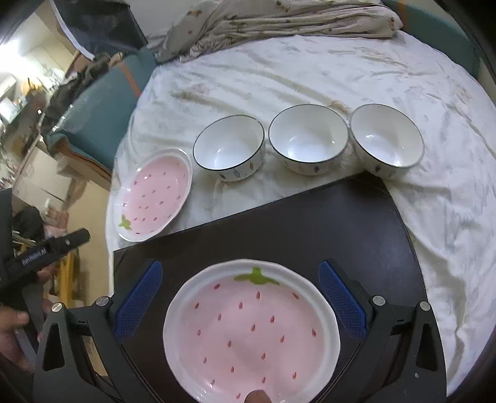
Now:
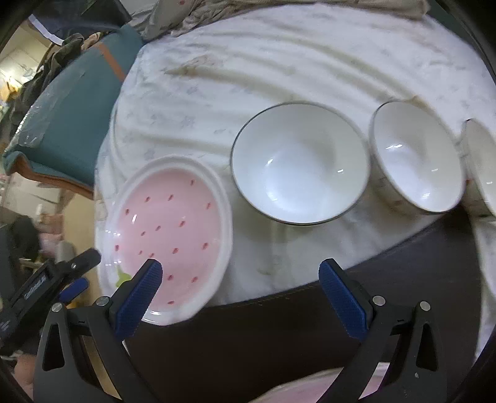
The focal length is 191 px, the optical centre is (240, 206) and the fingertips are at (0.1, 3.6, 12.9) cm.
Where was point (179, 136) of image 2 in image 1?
[174, 139]
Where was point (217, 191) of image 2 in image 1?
[189, 167]
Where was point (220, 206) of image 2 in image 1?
[189, 174]
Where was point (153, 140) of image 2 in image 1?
[157, 141]
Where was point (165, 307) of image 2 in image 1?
[147, 234]
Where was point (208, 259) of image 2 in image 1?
[177, 205]
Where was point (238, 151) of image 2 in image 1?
[198, 144]
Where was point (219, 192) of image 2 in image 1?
[189, 168]
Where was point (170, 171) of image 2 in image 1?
[165, 158]
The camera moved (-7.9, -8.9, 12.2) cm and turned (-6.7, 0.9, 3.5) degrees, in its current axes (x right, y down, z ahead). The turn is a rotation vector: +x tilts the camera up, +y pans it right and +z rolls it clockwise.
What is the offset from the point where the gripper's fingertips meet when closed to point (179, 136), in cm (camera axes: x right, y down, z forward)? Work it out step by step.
Match in image 1: (174, 139)
Lens distortion: too large to triangulate
Depth ≈ 25.2 cm
Right of the camera ≈ -8.8 cm
Down from the camera ≈ -10.1 cm
Offset = (right, down, depth) - fingertips = (-8.8, -10.1, 25.2) - (0.1, 3.6, 12.9) = (-8.9, -13.7, 12.3) cm
Is that point where the fingertips would close? no
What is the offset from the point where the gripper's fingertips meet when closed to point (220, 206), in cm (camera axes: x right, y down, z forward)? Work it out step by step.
Match in image 1: (189, 174)
Lens distortion: too large to triangulate
Depth ≈ 19.0 cm
Right of the camera = (x - centre x) * depth / focal length = (220 - 240) * 19.0 / 191 = -2.0 cm
Down from the camera = (y - centre y) * depth / focal length = (206 - 206) * 19.0 / 191 = 0.0 cm
Offset = (right, down, depth) - fingertips = (-2.0, 0.0, 19.0) - (0.1, 3.6, 12.9) = (-2.1, -3.6, 6.1) cm
Is that point where the fingertips would close? no
